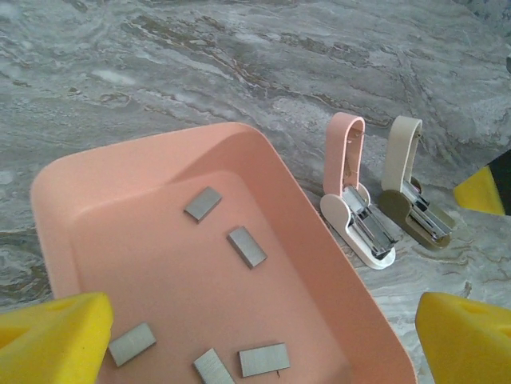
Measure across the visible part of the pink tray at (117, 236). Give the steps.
Real span ≈ 13.7 cm
Edges: (223, 123), (223, 362)
Span in the image = 362 − 123 = 239 px
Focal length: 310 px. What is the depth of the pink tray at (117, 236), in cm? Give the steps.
Distance from the camera = focal length × real span / span in the image = 310 × 13.7 / 239 = 17.8 cm
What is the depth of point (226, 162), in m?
0.223
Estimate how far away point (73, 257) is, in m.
0.170
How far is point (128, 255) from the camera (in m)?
0.180
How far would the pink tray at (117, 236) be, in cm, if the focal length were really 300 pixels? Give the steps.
Distance from the camera = focal length × real span / span in the image = 300 × 13.7 / 239 = 17.2 cm
